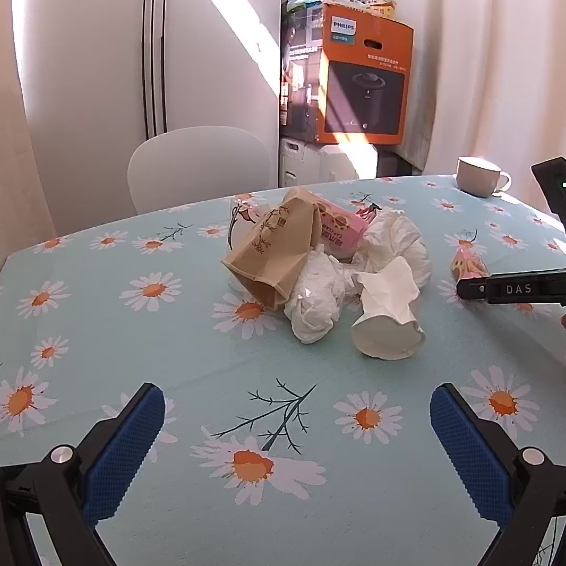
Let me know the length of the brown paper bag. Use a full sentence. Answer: Measured along its longest side, the brown paper bag is about 79 mm.
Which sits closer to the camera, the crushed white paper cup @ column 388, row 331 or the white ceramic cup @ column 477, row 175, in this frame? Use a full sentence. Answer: Between the crushed white paper cup @ column 388, row 331 and the white ceramic cup @ column 477, row 175, the one closer to the camera is the crushed white paper cup.
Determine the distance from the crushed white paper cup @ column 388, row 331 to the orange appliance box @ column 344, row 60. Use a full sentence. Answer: A straight line from the crushed white paper cup @ column 388, row 331 to the orange appliance box @ column 344, row 60 would be 1089 mm long.
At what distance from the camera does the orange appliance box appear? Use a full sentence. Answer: The orange appliance box lies at roughly 903 mm from the camera.
